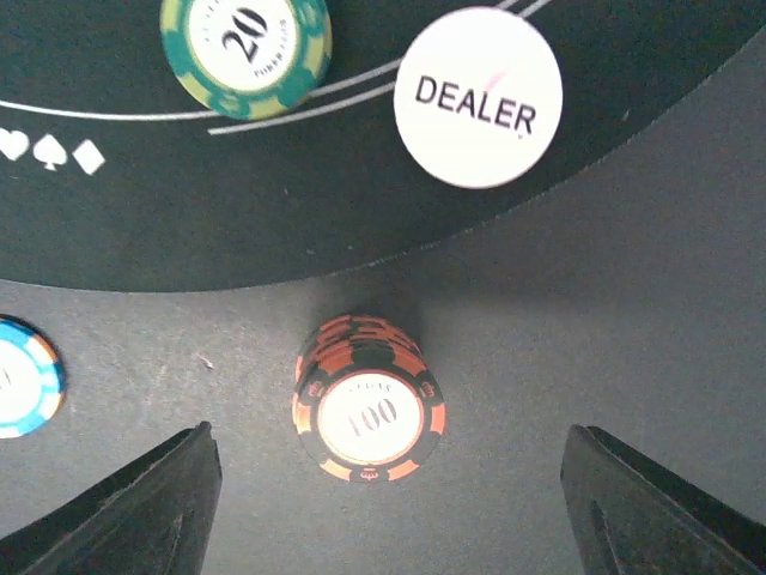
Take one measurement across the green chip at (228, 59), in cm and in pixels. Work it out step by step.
Actual size ~ 4.0 cm
Opposite edges: (168, 59), (329, 59)
Size in pixels = 329 - 168 = 161 px
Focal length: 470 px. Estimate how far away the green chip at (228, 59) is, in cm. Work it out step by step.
Distance from the camera = focal length * actual size / size in pixels = 470 * 4.0 / 161 = 11.7 cm
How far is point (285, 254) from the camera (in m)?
0.142
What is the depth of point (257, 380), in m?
0.153
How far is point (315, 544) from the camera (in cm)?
16.8
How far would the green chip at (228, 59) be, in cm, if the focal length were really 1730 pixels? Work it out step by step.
Distance from the camera = focal length * actual size / size in pixels = 1730 * 4.0 / 161 = 43.0 cm
